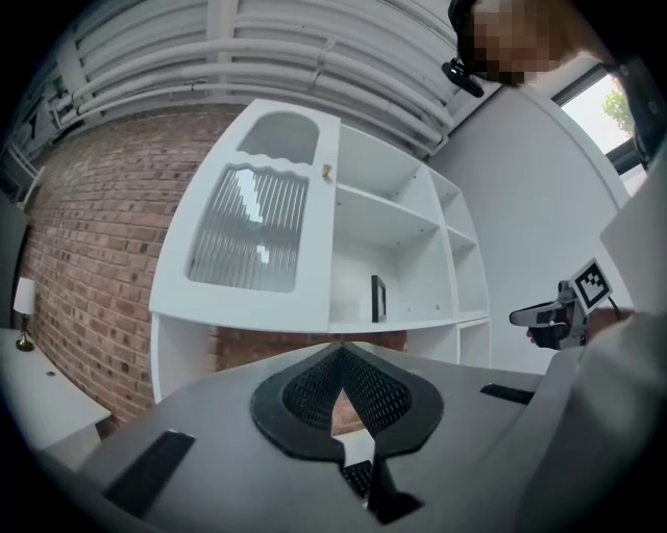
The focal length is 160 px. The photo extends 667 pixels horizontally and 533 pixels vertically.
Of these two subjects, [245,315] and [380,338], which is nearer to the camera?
[245,315]

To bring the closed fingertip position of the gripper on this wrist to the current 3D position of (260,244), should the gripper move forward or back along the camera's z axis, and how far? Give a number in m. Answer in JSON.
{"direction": "forward", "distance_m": 0.142}

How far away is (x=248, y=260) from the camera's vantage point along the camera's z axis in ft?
0.783

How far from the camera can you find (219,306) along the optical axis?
19.9cm

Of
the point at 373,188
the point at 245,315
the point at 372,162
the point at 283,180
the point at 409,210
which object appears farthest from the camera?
the point at 373,188

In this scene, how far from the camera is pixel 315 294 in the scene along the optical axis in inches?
10.06

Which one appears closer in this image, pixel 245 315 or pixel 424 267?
pixel 245 315

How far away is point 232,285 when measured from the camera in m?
0.220

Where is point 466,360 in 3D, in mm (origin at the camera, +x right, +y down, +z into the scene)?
(565, 420, 514)

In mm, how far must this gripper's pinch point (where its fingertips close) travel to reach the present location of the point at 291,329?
148

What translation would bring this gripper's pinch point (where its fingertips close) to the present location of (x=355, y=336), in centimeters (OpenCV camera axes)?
(6.4, 22.9, 47.9)

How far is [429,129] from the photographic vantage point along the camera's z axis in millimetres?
839

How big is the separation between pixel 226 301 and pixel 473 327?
33.29 inches

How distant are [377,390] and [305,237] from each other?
9.84 inches

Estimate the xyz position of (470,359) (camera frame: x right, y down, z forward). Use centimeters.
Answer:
(57.3, 40.8, 49.9)

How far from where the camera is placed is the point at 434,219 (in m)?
0.506

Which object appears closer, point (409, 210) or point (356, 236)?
point (409, 210)

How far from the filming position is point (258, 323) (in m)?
0.213

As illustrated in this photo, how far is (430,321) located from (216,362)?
26.21 inches

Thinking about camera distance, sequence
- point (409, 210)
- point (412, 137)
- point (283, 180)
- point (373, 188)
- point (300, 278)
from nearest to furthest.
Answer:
point (300, 278) < point (283, 180) < point (409, 210) < point (373, 188) < point (412, 137)

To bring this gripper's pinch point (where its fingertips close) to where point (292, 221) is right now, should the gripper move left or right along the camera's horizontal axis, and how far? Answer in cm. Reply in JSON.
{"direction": "left", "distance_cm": 9.2}

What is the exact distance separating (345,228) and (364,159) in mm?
329

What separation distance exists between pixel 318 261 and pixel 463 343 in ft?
2.452

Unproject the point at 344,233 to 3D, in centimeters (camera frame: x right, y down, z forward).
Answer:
(2.5, -11.7, 57.2)

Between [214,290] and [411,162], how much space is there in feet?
2.584

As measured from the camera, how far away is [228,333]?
0.442 metres

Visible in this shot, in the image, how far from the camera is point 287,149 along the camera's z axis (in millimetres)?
321
